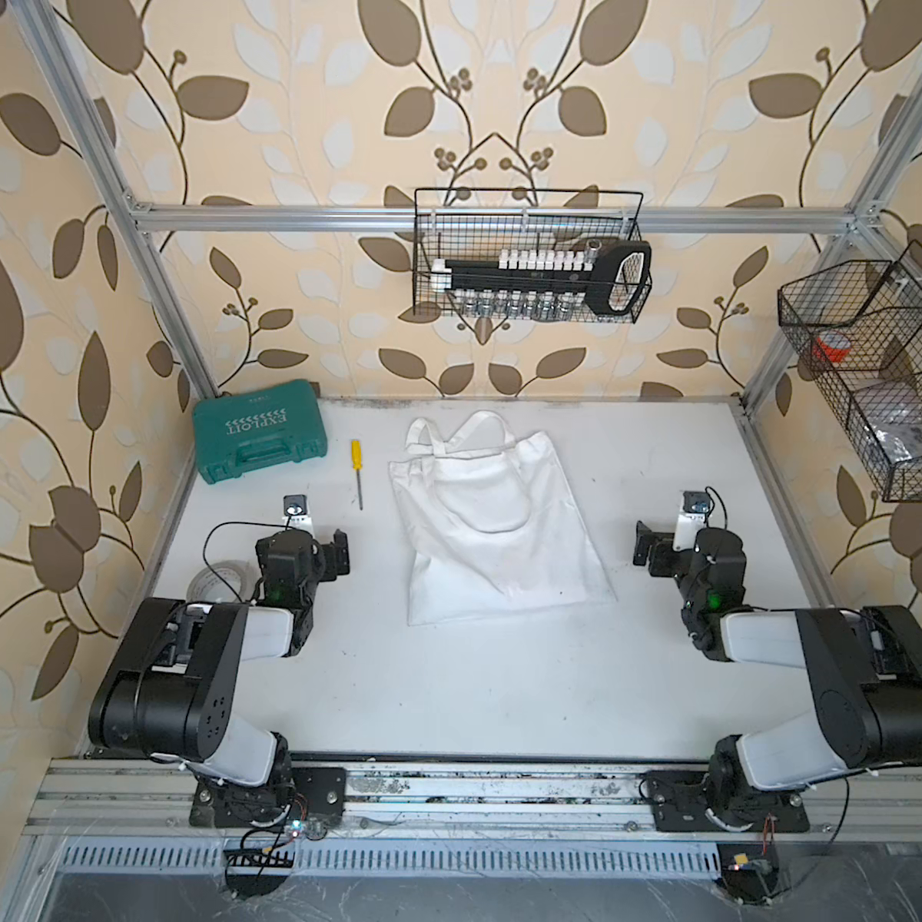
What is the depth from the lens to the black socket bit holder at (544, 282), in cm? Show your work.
Opposite edges: (541, 250), (548, 315)
Actual span ≈ 10.2 cm
Span in the image = √((548 − 541)² + (315 − 250)²) = 65 px
Focal length ≈ 570 px
Distance from the camera = focal length × actual span / span in the image = 570 × 10.2 / 65 = 89.4 cm
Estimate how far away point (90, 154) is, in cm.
84.2
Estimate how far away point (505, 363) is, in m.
1.190
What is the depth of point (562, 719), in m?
0.825
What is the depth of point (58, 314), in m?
0.797
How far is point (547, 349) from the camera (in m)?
1.168
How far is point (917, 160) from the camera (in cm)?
84.0
